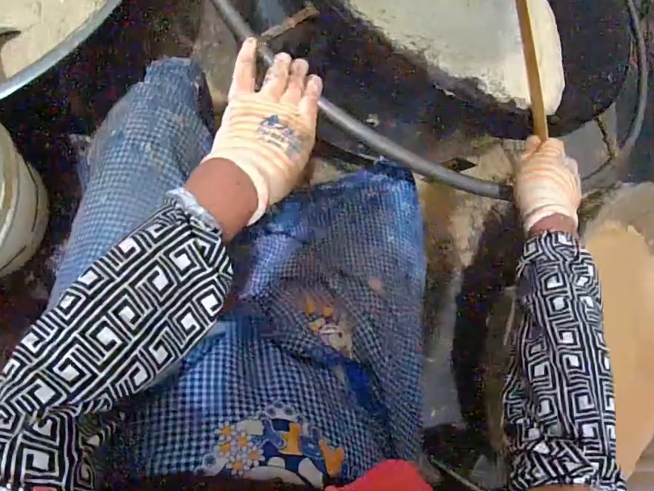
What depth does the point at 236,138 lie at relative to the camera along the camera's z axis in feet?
1.25

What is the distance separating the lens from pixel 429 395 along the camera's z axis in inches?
39.25

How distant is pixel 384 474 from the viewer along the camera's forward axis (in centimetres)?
24.3

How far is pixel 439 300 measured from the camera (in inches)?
41.10

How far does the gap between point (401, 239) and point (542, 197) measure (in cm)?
18.4

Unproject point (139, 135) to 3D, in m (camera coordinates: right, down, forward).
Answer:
(-0.184, -0.114, 0.417)

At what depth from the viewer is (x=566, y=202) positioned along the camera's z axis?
1.378 ft

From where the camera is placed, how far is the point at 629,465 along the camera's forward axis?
838 mm

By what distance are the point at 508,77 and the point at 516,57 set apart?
38 mm

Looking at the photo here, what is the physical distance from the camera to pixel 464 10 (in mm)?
497

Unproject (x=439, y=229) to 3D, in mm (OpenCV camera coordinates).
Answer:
(270, -41, 1079)

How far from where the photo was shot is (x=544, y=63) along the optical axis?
0.49 meters

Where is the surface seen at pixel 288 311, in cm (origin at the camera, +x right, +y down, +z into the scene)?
(-4.0, 6.8, 46.5)

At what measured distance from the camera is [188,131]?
0.45 metres
